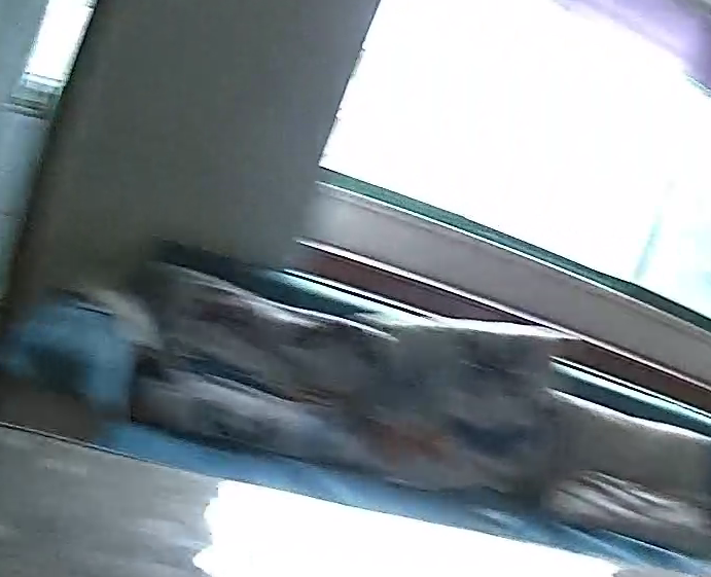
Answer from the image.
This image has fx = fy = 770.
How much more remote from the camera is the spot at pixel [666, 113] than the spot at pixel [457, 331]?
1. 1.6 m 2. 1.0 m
2. 1.0 m
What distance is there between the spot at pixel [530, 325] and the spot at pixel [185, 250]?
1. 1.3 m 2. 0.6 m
1. 1.3 m
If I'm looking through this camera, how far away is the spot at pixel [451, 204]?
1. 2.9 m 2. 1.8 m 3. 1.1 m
1. 2.9 m
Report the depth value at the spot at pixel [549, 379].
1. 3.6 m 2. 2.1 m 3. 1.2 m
2. 2.1 m
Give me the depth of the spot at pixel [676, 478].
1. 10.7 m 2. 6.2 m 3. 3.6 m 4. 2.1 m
4. 2.1 m
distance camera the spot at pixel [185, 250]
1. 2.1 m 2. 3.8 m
1. 2.1 m
